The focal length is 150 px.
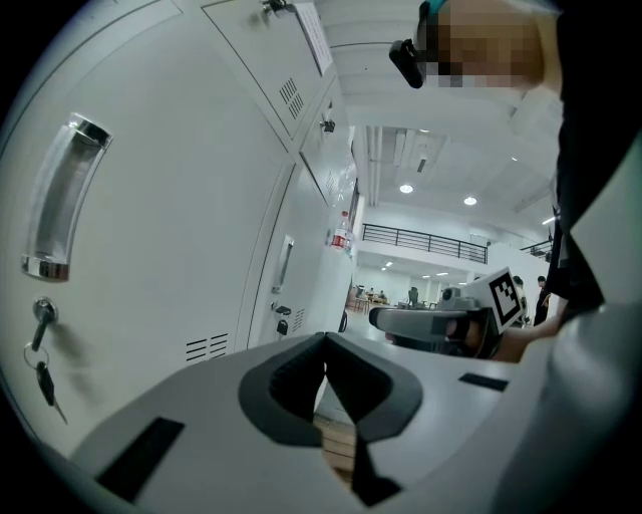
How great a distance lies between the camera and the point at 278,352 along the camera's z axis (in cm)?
7.9

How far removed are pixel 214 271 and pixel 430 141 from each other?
551.0 cm

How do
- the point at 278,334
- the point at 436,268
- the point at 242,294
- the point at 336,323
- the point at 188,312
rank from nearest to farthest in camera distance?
the point at 188,312
the point at 242,294
the point at 278,334
the point at 336,323
the point at 436,268

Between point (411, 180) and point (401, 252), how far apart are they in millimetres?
2689

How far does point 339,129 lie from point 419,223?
614.7cm

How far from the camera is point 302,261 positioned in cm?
38.1

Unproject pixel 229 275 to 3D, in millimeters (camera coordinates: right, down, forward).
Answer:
(-122, 23, 183)

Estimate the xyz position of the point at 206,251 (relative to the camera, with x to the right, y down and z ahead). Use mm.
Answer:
(-129, -7, 146)

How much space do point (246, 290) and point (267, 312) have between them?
2.50 inches

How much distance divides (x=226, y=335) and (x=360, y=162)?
549.5 cm

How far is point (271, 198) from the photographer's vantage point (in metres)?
0.23

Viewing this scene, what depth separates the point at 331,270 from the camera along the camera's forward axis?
1.863ft

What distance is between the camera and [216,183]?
13.9 cm

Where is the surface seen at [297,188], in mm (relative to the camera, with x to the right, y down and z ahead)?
(-49, -144, 293)

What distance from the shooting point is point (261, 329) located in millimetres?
242

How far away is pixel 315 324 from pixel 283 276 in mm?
334

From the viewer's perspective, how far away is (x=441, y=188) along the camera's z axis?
4364 mm

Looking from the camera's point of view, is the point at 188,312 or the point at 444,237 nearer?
the point at 188,312

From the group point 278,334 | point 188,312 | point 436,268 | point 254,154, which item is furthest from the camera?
point 436,268

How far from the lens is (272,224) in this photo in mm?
250

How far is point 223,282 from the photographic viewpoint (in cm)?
17.5

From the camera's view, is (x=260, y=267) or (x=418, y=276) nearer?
(x=260, y=267)

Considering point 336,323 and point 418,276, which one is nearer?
point 336,323
